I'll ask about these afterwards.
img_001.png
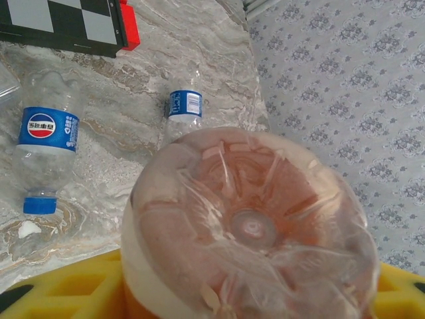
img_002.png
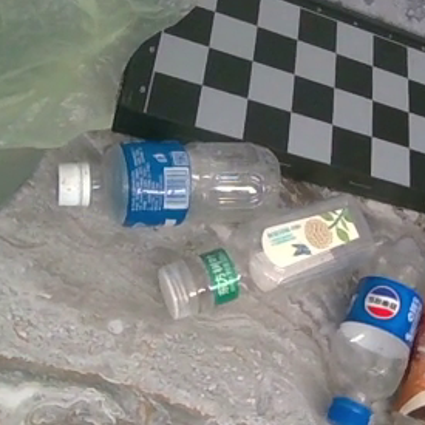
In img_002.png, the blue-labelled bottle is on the right.
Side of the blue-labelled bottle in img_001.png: left.
